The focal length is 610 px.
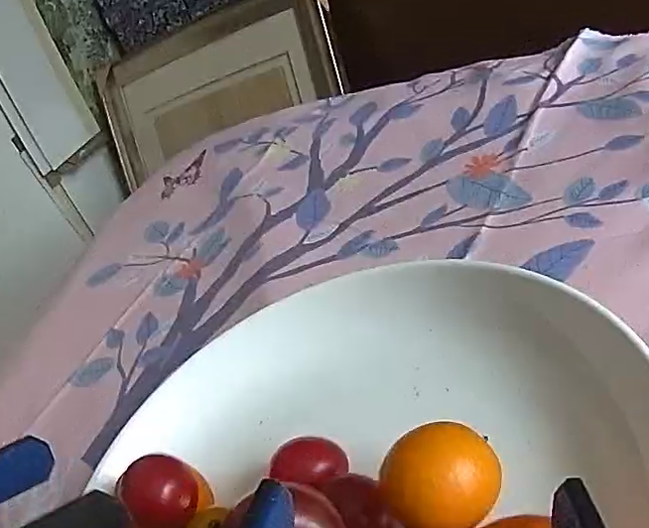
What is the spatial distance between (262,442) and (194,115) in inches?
46.79

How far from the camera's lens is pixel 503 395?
0.750 feet

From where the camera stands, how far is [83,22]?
1.462 m

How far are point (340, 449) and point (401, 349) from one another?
0.200 feet

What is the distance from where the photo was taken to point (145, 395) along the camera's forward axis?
14.19 inches

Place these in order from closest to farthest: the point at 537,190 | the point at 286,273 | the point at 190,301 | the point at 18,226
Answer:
the point at 537,190
the point at 286,273
the point at 190,301
the point at 18,226

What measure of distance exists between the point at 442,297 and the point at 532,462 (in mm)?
87

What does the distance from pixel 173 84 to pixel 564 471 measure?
1330mm

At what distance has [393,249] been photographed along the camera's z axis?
368 mm

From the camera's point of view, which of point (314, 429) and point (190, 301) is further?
point (190, 301)

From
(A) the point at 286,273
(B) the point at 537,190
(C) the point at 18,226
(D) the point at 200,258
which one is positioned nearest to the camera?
(B) the point at 537,190

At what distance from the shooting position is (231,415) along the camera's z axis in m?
0.287

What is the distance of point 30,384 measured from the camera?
43.6cm

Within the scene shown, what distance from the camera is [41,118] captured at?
1.381 metres

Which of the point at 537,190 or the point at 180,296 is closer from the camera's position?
the point at 537,190

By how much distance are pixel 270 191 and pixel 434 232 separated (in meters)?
0.185

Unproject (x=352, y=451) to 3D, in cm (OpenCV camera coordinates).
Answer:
(1.1, 7.8, 24.8)

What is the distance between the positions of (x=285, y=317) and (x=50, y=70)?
139.1 cm

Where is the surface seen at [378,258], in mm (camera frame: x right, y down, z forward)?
(32, -3, 368)

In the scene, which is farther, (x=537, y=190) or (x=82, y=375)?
(x=82, y=375)

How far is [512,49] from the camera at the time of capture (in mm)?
1047

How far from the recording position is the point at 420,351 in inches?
10.43

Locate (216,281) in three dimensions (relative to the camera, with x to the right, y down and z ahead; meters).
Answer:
(-0.077, 0.011, 0.431)
